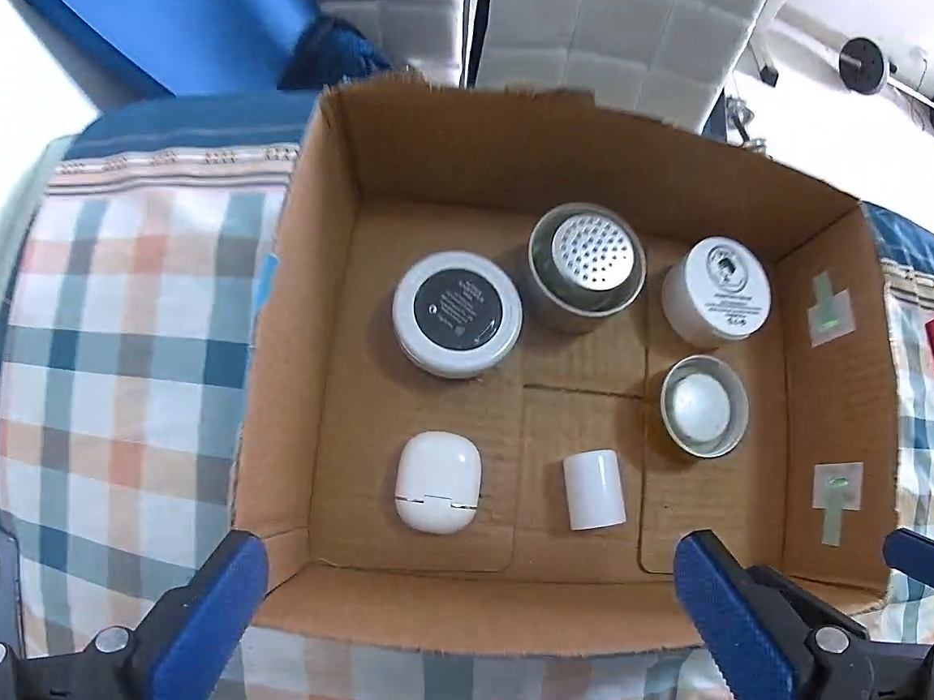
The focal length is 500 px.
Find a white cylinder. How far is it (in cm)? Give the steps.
Pixel: (592, 491)
Edge pixels: (588, 451), (599, 528)
Size in the image = √((599 − 588)² + (528 − 451)²) = 78 px
Actual size ≈ 4.4 cm
Depth = focal length × actual size / size in the image = 500 × 4.4 / 78 = 28.2 cm
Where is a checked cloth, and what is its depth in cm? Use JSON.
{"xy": [123, 340], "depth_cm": 28.4}
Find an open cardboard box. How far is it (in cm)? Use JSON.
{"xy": [294, 340], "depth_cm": 22.3}
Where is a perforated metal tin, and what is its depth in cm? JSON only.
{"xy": [585, 266], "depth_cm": 25.9}
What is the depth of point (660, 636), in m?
0.19
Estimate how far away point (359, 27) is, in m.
0.64
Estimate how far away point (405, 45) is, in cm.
67.1
